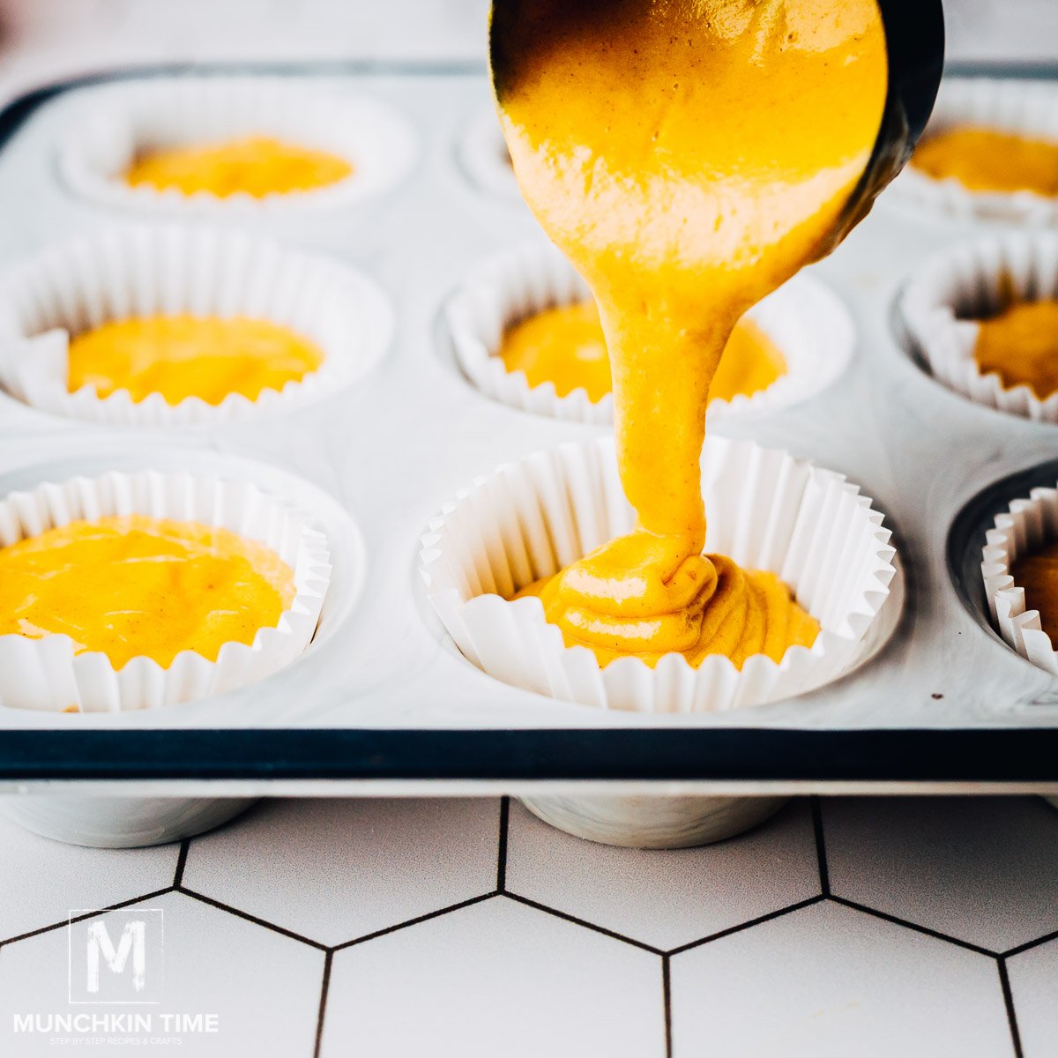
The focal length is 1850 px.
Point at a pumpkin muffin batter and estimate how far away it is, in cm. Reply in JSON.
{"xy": [588, 361], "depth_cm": 32.8}
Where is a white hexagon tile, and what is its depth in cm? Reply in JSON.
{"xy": [348, 862], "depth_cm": 27.6}
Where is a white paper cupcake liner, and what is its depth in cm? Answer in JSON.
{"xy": [596, 510], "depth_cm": 29.2}
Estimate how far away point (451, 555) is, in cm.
27.1
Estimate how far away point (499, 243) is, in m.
0.349
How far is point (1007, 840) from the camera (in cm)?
28.0
